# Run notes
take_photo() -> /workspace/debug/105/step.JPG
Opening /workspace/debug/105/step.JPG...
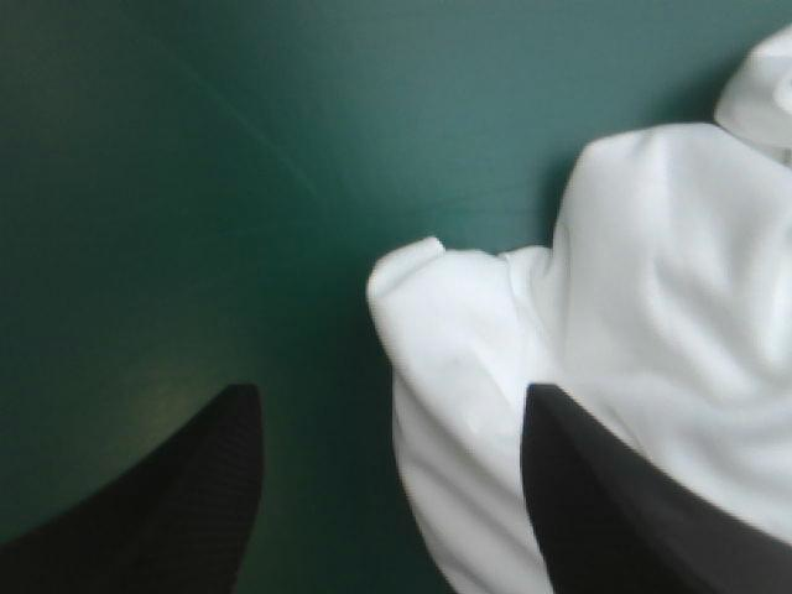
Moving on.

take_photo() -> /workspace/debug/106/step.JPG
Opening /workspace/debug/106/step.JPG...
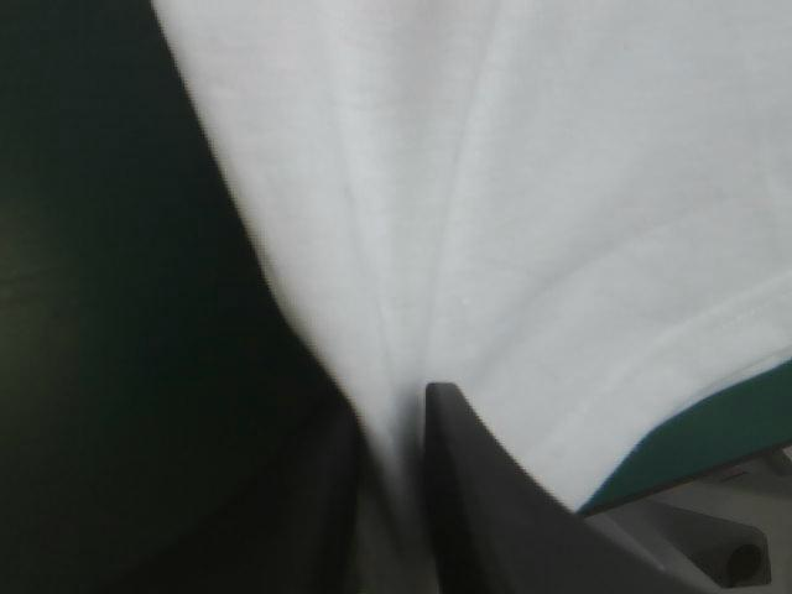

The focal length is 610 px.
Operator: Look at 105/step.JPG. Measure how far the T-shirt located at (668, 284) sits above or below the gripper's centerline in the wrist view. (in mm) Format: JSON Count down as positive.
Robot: {"down_mm": -11}
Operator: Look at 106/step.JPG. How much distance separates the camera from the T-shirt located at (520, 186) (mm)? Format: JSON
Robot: {"result_mm": 156}
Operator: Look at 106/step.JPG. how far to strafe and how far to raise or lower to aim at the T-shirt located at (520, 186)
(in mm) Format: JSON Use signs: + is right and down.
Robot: {"right_mm": 32, "down_mm": -36}
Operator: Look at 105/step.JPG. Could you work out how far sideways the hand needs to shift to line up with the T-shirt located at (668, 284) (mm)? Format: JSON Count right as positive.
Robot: {"right_mm": 71}
